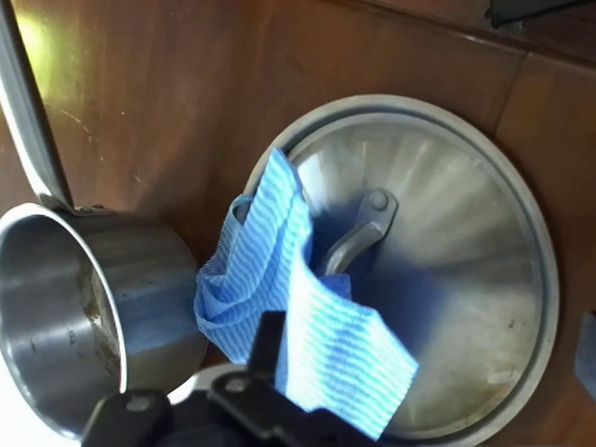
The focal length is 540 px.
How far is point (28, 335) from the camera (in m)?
0.40
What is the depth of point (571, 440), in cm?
25.8
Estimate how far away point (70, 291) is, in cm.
42.7
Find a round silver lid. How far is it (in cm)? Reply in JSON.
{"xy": [456, 276], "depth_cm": 27.2}
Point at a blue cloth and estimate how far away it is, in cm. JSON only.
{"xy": [348, 366], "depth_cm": 23.3}
